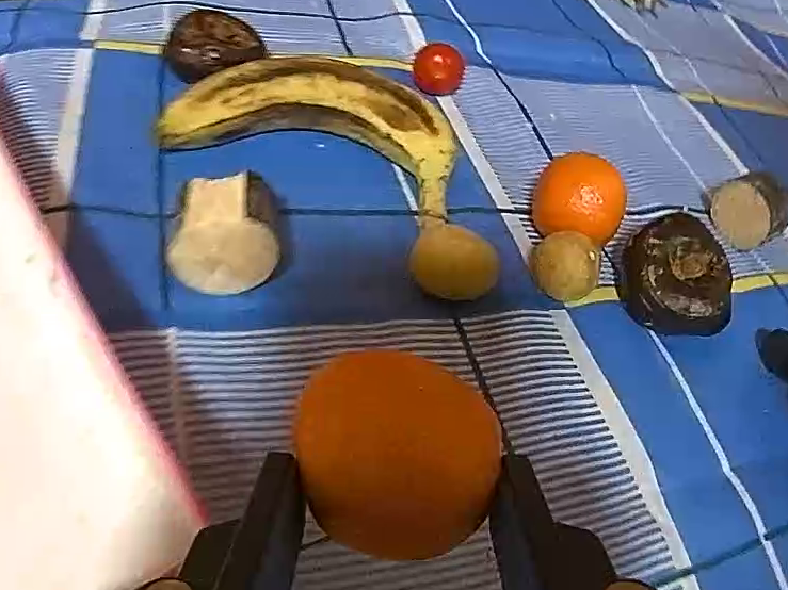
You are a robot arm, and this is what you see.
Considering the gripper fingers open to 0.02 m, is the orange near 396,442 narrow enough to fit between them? No
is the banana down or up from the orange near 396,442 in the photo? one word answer Up
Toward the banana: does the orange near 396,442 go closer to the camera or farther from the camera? Farther
